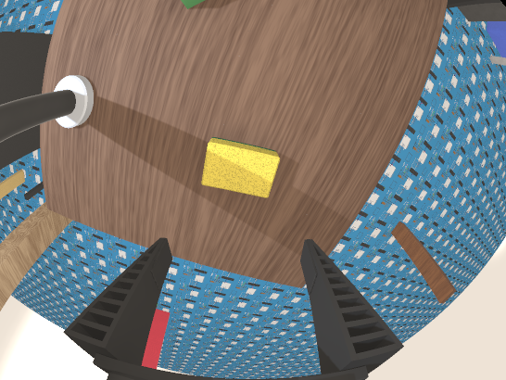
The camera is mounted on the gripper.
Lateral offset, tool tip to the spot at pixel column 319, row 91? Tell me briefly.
Close to 10.6 centimetres to the right.

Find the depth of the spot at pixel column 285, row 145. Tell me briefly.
About 28.9 centimetres.

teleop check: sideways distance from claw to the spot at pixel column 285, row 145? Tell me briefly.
My estimate is 6.3 centimetres to the right.

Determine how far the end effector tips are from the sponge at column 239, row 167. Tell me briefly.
Roughly 16.5 centimetres.

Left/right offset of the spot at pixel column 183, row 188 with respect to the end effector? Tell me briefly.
Approximately 9.4 centimetres to the left.

